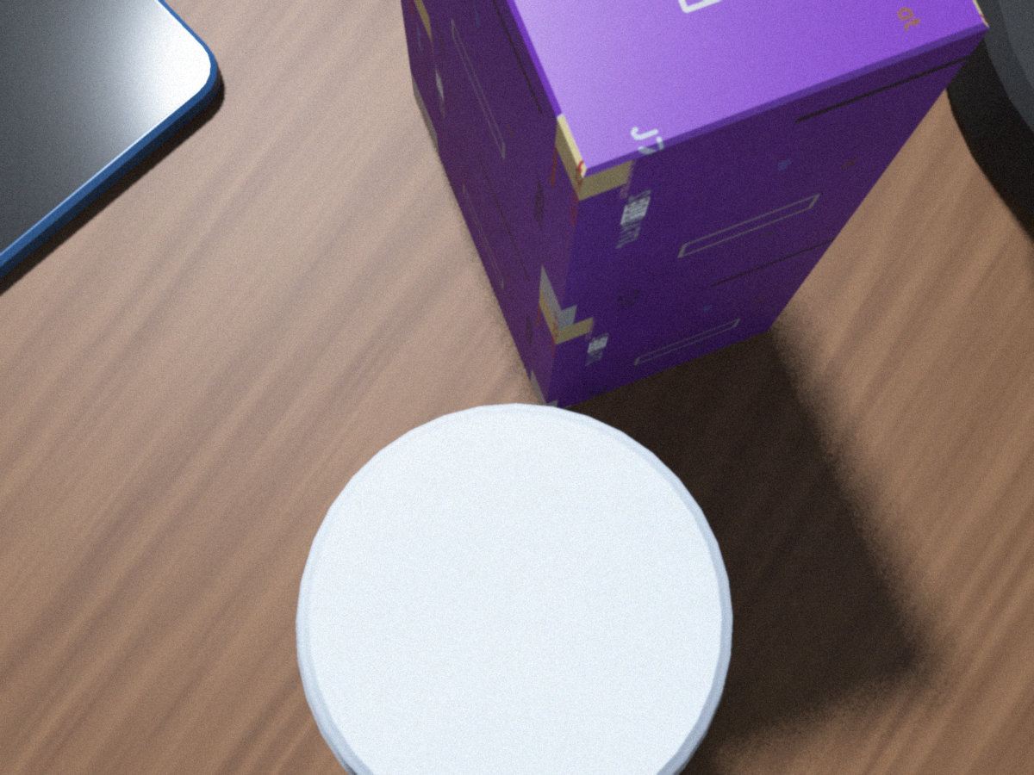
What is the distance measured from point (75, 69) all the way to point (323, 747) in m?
0.180

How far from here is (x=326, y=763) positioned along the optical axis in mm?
327

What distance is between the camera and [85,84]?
0.354m

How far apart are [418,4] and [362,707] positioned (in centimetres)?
15.0

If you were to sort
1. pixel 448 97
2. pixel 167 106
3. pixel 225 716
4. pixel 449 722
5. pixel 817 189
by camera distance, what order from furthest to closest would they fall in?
pixel 167 106 > pixel 225 716 > pixel 448 97 > pixel 817 189 > pixel 449 722

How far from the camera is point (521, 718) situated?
0.669 ft

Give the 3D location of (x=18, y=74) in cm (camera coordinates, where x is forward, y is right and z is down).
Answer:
(35.4, -12.6, -7.9)

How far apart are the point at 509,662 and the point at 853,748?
0.504 feet

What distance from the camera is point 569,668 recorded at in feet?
0.674

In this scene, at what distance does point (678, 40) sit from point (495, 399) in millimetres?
166

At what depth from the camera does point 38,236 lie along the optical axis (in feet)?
1.139

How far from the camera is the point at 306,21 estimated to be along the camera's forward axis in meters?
0.367

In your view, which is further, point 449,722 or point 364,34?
point 364,34

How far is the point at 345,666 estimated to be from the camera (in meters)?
0.205

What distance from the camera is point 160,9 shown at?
35.9cm

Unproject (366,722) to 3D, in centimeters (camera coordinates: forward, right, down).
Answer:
(20.3, -2.2, 4.9)

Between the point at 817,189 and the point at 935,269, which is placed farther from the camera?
the point at 935,269
